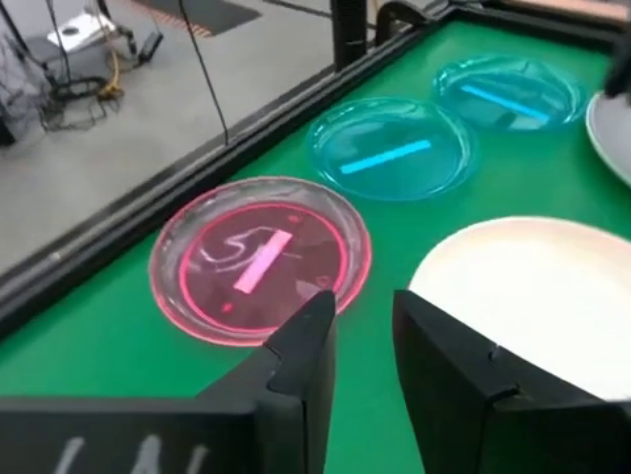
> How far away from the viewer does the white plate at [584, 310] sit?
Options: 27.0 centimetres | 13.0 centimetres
27.0 centimetres
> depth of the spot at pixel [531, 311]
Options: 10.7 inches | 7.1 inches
10.7 inches
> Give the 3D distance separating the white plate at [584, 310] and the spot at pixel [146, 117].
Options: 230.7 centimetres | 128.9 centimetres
230.7 centimetres
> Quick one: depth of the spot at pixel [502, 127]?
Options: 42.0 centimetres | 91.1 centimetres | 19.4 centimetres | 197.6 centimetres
42.0 centimetres
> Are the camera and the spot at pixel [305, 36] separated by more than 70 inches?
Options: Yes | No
Yes
